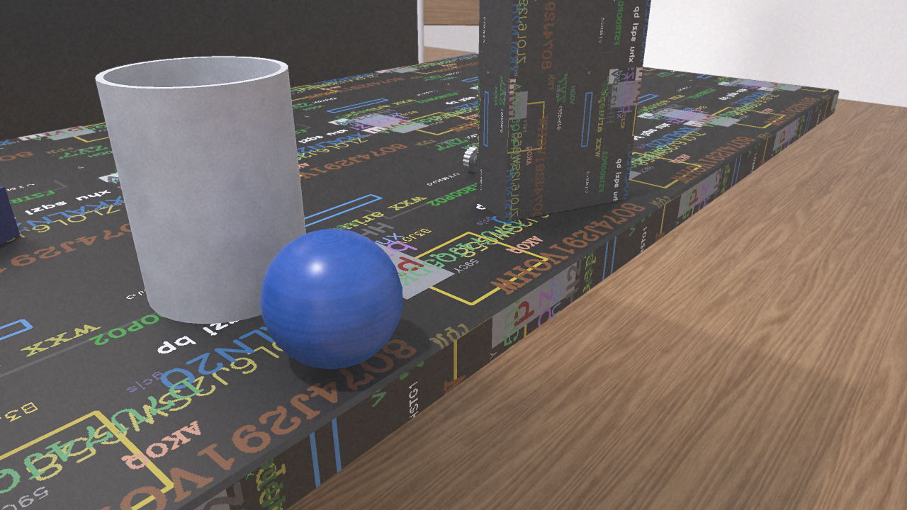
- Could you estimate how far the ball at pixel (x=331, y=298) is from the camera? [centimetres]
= 23.5
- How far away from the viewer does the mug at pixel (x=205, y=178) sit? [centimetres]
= 26.9
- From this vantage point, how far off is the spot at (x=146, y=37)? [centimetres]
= 83.1
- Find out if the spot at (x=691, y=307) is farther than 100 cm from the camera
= yes
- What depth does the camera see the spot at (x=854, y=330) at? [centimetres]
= 165.8
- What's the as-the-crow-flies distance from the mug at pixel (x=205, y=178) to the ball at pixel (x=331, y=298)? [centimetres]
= 8.4
